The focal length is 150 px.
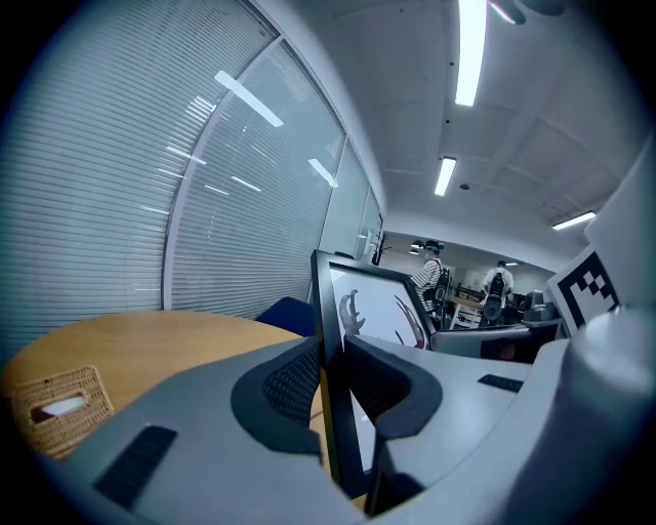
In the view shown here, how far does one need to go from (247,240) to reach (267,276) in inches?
10.42

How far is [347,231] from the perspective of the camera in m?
1.886

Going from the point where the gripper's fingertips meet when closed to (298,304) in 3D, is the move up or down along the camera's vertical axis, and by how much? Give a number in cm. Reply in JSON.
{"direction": "down", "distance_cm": 18.1}

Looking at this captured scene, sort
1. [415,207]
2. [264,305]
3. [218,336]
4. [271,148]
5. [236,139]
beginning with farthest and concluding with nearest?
[415,207] > [264,305] > [271,148] > [236,139] > [218,336]

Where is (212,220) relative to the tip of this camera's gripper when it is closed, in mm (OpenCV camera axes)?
(-499, -223, 444)

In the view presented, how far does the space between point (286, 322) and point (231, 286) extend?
1.098 ft

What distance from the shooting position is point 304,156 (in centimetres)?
92.9

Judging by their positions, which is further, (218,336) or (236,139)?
(236,139)

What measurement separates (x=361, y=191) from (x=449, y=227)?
317.3 cm

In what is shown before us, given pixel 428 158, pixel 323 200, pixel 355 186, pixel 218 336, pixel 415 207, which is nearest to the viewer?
pixel 218 336

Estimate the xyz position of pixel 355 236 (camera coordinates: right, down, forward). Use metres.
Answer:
(0.376, -0.352, 2.164)

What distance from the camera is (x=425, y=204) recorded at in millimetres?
3692

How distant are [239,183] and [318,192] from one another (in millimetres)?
676

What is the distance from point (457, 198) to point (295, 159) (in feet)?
14.918

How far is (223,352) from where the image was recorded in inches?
14.54

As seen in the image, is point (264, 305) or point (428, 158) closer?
point (264, 305)

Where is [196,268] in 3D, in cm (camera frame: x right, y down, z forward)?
(-55.4, 3.0, 53.0)

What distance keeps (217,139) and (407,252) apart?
499.4 centimetres

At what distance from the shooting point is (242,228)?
69.2 cm

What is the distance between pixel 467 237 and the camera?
3.310 metres

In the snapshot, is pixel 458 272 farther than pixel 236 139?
Yes

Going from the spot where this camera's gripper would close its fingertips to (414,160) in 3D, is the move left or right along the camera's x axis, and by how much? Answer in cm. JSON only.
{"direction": "right", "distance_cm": 182.6}

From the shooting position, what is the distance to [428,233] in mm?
3733

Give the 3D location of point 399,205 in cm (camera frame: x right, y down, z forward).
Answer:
(197.9, -156.0, 398.3)

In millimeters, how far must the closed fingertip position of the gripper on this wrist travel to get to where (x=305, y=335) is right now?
660

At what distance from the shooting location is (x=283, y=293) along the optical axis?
1.072 m

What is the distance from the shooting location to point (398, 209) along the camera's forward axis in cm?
400.4
